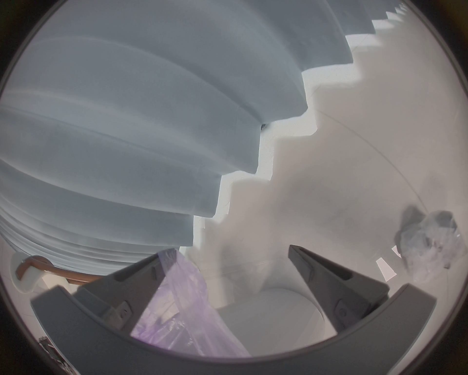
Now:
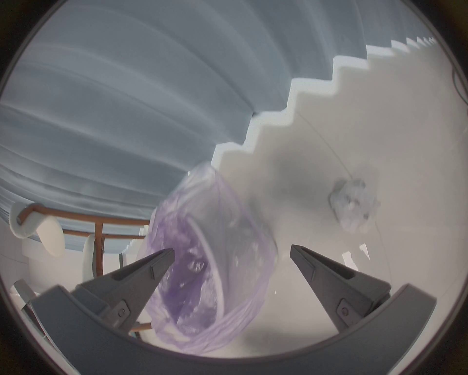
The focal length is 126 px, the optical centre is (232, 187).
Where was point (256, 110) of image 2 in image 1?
[265, 122]
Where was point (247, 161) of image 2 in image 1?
[265, 193]
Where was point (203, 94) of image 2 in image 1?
[184, 109]
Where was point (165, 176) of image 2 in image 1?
[165, 221]
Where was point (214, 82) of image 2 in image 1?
[198, 91]
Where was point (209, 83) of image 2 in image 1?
[191, 93]
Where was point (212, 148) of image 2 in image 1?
[217, 180]
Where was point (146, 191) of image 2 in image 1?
[146, 241]
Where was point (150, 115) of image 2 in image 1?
[125, 154]
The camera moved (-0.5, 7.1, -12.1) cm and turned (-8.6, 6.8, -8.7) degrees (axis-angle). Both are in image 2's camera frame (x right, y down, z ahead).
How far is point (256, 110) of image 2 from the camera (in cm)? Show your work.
Match in image 1: (265, 122)
Lens distortion: too large to triangulate
Depth by eye ≈ 39.8 cm
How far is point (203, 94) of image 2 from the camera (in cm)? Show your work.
Match in image 1: (184, 109)
Lens distortion: too large to triangulate
Depth by eye ≈ 27.0 cm
